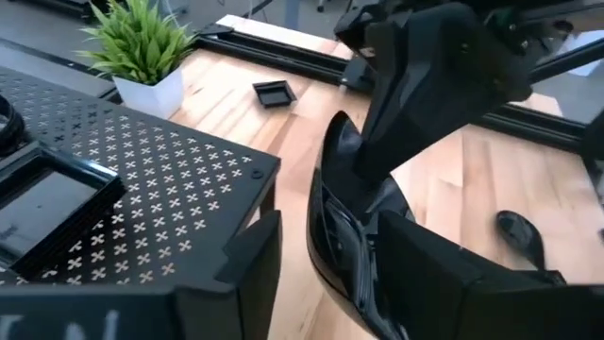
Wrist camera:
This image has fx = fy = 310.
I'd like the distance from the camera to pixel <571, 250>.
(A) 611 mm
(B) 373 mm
(B) 373 mm

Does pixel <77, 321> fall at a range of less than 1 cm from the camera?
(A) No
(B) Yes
(A) No

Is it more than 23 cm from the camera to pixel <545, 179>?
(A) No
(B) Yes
(B) Yes

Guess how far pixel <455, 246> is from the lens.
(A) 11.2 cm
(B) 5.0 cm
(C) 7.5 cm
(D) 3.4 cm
(C) 7.5 cm

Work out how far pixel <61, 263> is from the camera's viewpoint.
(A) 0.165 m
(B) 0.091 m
(A) 0.165 m

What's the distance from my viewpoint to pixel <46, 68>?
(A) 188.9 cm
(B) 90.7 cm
(A) 188.9 cm

